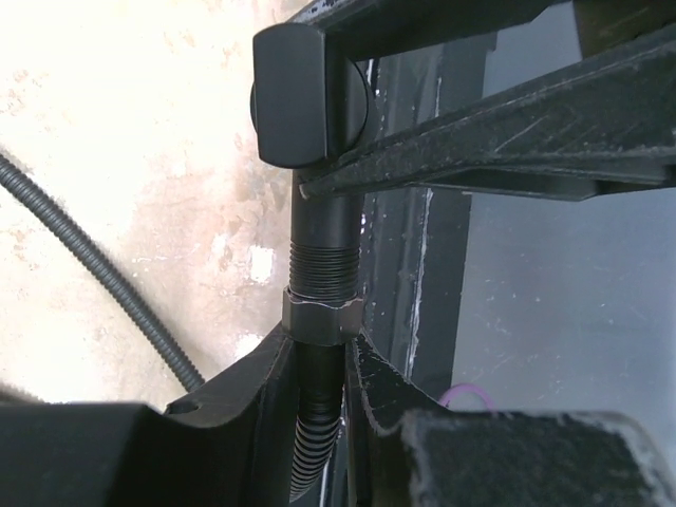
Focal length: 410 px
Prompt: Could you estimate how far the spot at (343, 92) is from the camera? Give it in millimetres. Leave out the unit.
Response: 82

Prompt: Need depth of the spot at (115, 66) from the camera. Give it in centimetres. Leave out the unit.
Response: 27.7

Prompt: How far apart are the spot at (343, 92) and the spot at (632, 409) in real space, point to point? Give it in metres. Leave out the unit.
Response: 0.583

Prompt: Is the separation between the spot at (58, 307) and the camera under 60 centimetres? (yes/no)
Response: yes

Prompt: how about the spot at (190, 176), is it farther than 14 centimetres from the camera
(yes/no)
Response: yes

